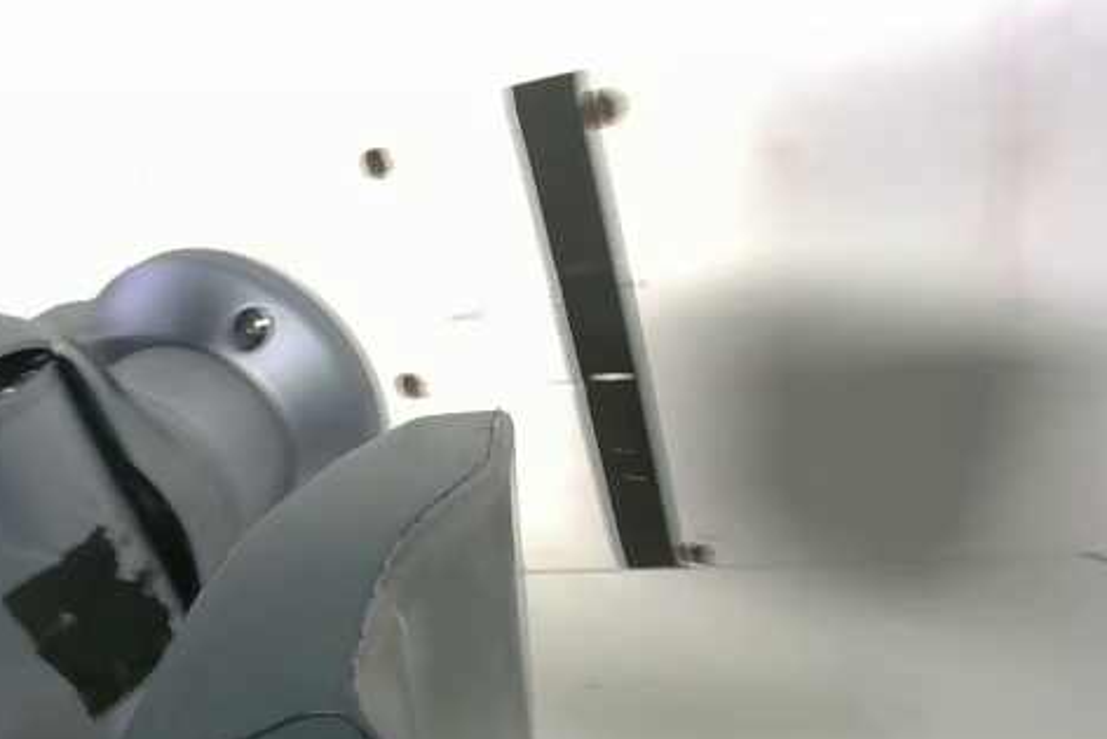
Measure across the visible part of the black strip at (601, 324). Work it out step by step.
True span ≈ 14.8 cm
Edges: (545, 78), (657, 565)
Span in pixels = √((657 − 545)² + (565 − 78)²) = 500 px
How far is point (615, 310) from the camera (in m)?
0.253
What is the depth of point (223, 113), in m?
0.253
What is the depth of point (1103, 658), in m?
0.270
